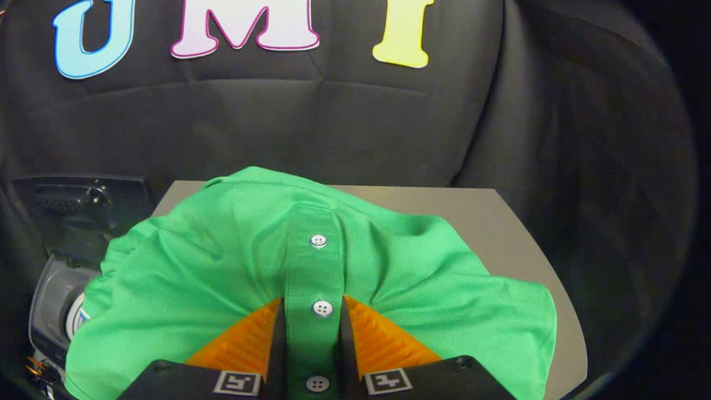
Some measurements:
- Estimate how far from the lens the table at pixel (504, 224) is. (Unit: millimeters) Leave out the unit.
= 275
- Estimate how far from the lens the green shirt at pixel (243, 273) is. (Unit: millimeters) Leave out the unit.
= 151
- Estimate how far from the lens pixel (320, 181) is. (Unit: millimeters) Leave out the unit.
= 796
